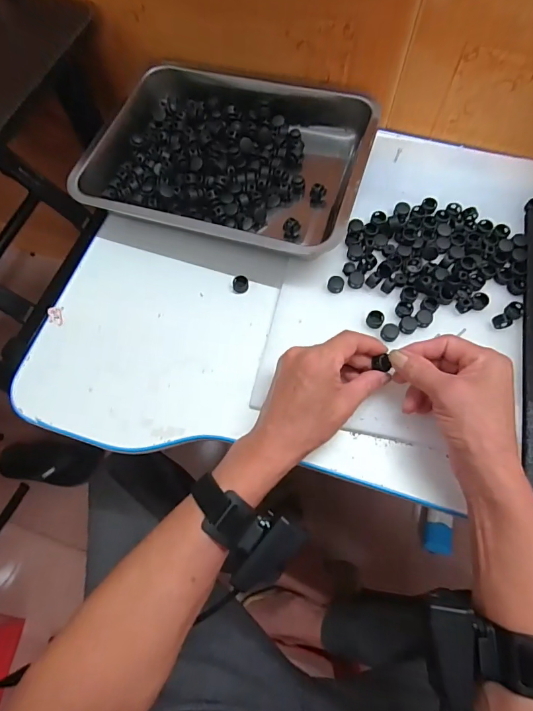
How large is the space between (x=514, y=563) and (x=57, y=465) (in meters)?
0.98

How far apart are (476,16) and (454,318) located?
0.30 m

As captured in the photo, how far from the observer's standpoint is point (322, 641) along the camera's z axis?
27.13 inches

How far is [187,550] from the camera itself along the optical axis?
30.9 cm

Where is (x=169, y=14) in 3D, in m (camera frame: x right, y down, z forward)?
(-0.118, -0.414, 0.501)

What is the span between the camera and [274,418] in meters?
0.35

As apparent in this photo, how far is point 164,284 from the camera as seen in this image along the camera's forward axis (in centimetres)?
46.0

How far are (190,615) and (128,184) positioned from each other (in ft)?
1.50

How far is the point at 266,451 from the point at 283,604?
546 millimetres

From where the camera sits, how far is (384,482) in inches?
14.89

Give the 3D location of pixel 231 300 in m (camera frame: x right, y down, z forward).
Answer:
(-0.038, -0.061, 0.453)

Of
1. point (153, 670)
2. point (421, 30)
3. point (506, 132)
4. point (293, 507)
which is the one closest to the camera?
point (153, 670)

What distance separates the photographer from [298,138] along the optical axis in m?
0.51

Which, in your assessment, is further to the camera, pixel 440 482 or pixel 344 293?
pixel 344 293

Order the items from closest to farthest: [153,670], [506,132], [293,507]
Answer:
[153,670], [506,132], [293,507]

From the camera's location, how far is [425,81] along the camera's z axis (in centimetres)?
47.8

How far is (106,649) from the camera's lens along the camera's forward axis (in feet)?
0.92

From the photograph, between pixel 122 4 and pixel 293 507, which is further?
pixel 293 507

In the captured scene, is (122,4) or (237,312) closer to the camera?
(237,312)

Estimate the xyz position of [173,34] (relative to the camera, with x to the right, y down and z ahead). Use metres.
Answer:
(-0.116, -0.399, 0.515)

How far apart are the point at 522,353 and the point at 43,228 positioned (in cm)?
135.5

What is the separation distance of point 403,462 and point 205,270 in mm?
289

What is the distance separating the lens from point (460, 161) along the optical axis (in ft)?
1.71
